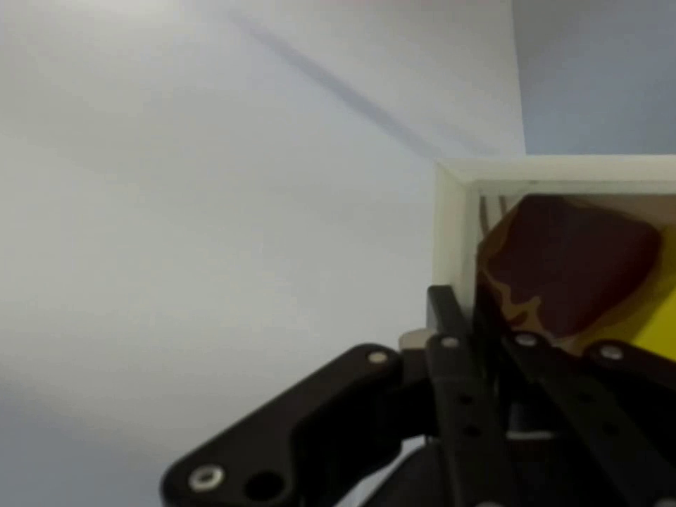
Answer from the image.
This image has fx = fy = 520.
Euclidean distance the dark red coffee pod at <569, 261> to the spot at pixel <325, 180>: 0.434 m.
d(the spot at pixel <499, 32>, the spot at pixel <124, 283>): 1.075 m.
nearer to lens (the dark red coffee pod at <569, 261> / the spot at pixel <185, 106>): The dark red coffee pod at <569, 261>.
